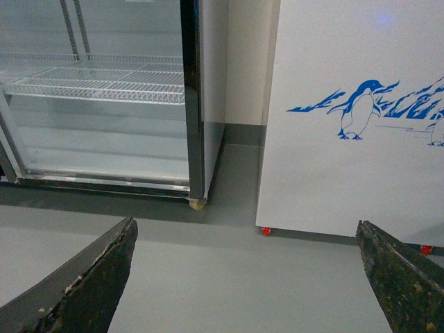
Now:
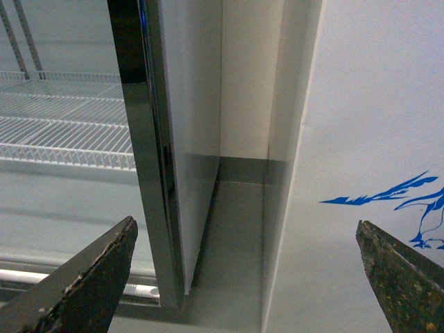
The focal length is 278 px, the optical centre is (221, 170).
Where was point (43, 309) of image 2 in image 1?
on the gripper
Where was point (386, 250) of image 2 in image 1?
on the gripper
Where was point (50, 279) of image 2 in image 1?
on the gripper
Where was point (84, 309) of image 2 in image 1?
on the gripper
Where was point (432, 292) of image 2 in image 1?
on the gripper
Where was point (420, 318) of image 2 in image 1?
on the gripper
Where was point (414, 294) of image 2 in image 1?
on the gripper
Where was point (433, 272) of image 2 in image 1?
on the gripper
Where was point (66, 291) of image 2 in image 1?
on the gripper
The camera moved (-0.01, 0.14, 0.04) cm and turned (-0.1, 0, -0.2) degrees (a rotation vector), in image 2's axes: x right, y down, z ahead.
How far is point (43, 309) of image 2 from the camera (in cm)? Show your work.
Same point in image 1: it moves with the camera, so can't triangulate
Estimated depth ≈ 5.8 cm
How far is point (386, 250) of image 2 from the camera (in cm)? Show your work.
Same point in image 1: it moves with the camera, so can't triangulate
Estimated depth ≈ 8.3 cm
